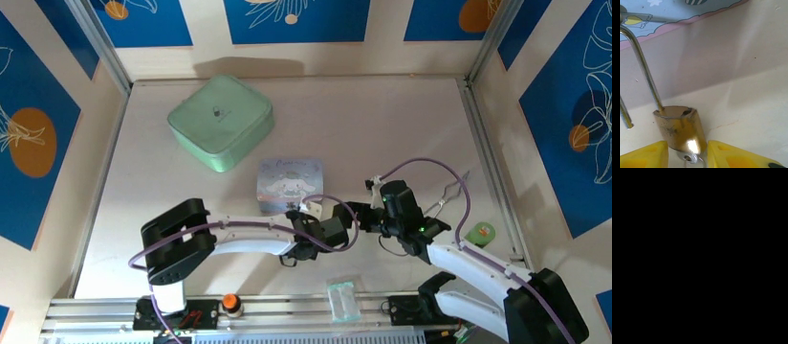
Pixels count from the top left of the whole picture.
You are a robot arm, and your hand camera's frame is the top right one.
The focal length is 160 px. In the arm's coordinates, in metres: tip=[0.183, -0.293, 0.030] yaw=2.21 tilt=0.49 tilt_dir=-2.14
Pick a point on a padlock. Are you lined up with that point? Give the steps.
Padlock: at (681, 131)
Where the gripper would land: (687, 148)
Gap right in the image ≈ -0.002 m
Gap up in the image ≈ 0.012 m
Image right, in the arm's axes = (cos(yaw), sin(yaw)) = (cos(2.21), sin(2.21)) = (-0.597, 0.803)
Image up, in the arm's axes = (-sin(yaw), cos(yaw)) = (-0.803, -0.597)
Move = gap right × image right + gap up × image up = -0.002 × (-0.597, 0.803) + 0.012 × (-0.803, -0.597) = (-0.008, -0.009) m
New position = tip + move = (0.183, -0.293) + (-0.008, -0.009) = (0.175, -0.302) m
Length of the move = √((-0.008)² + (-0.009)²) = 0.012 m
Lined up (within 0.02 m)? 0.012 < 0.02, so yes
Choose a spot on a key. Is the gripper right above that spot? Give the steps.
Key: at (690, 157)
Where the gripper would land: (687, 148)
Gap right in the image ≈ 0.001 m
Gap up in the image ≈ -0.008 m
Image right, in the arm's axes = (cos(yaw), sin(yaw)) = (cos(2.21), sin(2.21)) = (-0.597, 0.803)
Image up, in the arm's axes = (-sin(yaw), cos(yaw)) = (-0.803, -0.597)
Move = gap right × image right + gap up × image up = 0.001 × (-0.597, 0.803) + (-0.008) × (-0.803, -0.597) = (0.006, 0.006) m
New position = tip + move = (0.183, -0.293) + (0.006, 0.006) = (0.189, -0.287) m
Length of the move = √(0.006² + 0.006²) = 0.008 m
Lined up (within 0.02 m)? 0.008 < 0.02, so yes
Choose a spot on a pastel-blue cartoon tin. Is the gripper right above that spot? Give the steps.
Pastel-blue cartoon tin: at (657, 12)
Where the gripper would land: (687, 148)
Gap right in the image ≈ -0.012 m
Gap up in the image ≈ 0.076 m
Image right, in the arm's axes = (cos(yaw), sin(yaw)) = (cos(2.21), sin(2.21)) = (-0.597, 0.803)
Image up, in the arm's axes = (-sin(yaw), cos(yaw)) = (-0.803, -0.597)
Move = gap right × image right + gap up × image up = -0.012 × (-0.597, 0.803) + 0.076 × (-0.803, -0.597) = (-0.054, -0.055) m
New position = tip + move = (0.183, -0.293) + (-0.054, -0.055) = (0.129, -0.348) m
Length of the move = √((-0.054)² + (-0.055)²) = 0.077 m
Lined up (within 0.02 m)? 0.077 ≥ 0.02, so no
